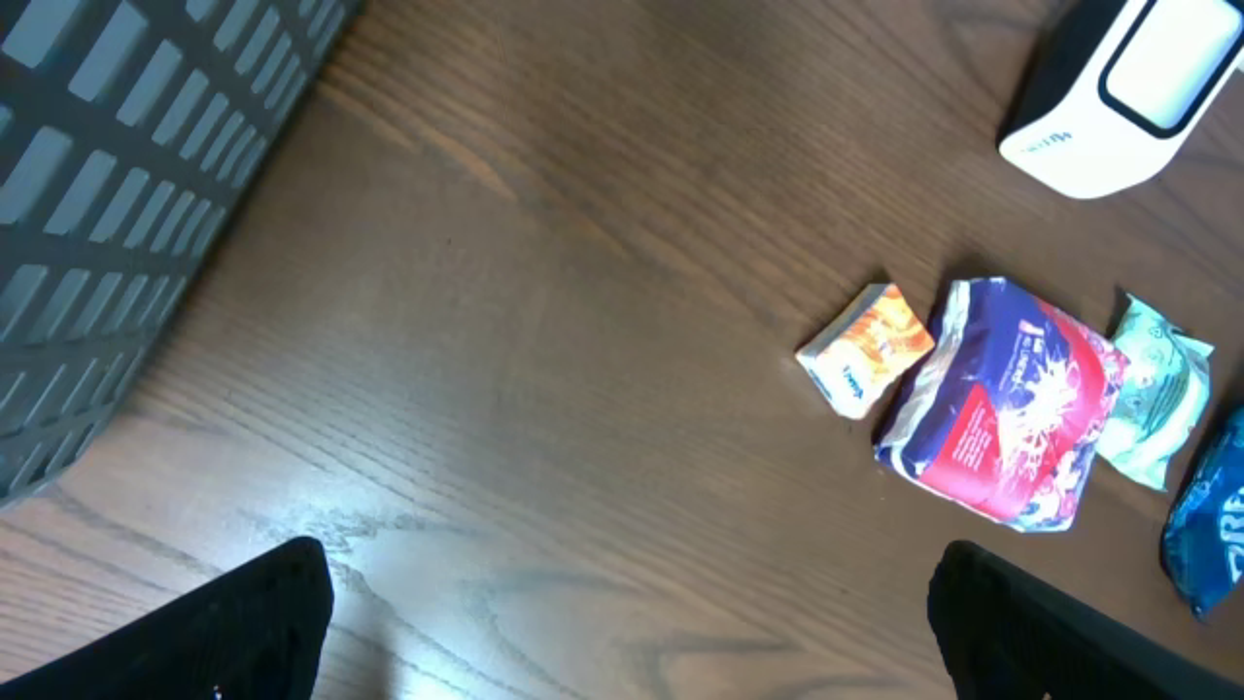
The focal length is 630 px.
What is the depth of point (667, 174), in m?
0.386
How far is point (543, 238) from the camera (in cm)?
37.0
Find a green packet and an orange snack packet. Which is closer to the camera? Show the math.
Green packet: at (1163, 397), depth ≈ 42.7 cm
Orange snack packet: at (875, 341), depth ≈ 38.3 cm
Depths: 38.3 < 42.7
Closer to the camera: orange snack packet
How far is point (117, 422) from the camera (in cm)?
32.2
